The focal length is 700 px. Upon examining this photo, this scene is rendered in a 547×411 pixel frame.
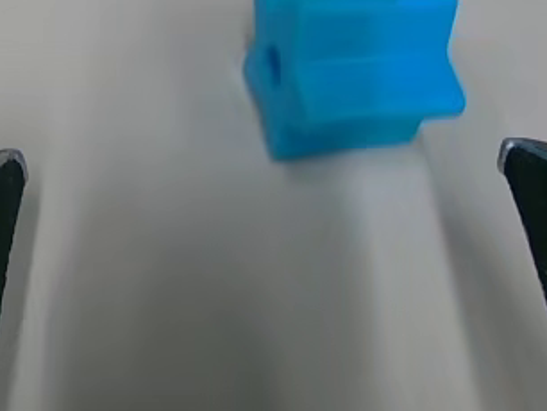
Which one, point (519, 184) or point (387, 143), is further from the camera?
point (387, 143)

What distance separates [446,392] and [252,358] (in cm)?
3.2

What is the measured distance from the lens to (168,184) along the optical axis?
0.128 m

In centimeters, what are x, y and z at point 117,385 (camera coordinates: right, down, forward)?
(-2.4, 2.7, 10.7)

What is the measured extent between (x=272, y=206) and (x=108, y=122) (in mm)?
35

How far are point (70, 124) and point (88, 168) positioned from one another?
0.42 inches

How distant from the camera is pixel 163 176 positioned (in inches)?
5.06

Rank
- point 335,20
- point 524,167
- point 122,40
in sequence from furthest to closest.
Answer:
point 122,40 > point 335,20 > point 524,167

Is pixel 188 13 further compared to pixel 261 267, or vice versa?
pixel 188 13

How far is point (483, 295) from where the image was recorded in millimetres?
133

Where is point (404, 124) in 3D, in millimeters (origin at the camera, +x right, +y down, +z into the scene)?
(24, -15, 133)

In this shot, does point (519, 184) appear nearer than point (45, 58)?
Yes

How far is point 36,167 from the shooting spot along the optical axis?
122 millimetres

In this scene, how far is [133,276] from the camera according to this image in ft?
0.383

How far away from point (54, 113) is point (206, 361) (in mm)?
54

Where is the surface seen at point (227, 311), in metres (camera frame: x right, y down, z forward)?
(-0.008, 0.017, 0.118)

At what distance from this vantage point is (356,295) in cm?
12.6

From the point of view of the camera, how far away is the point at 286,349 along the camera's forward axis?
117 mm

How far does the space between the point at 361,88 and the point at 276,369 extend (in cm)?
5.0

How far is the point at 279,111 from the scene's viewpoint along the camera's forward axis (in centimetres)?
13.0

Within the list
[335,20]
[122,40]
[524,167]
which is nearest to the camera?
[524,167]

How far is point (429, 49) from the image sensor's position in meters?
0.130
